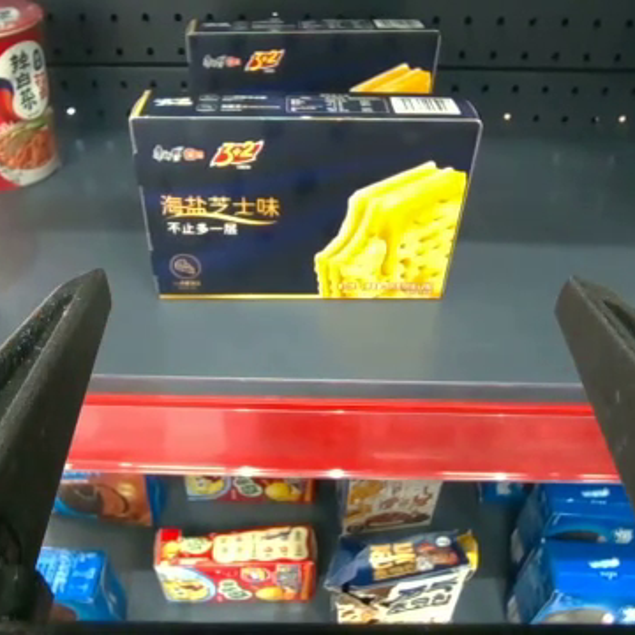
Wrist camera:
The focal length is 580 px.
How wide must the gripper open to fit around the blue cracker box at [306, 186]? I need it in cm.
That'd be about 10.2 centimetres.
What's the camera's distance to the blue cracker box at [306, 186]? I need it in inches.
About 10.9 inches.
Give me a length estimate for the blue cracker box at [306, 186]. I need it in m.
around 0.156 metres
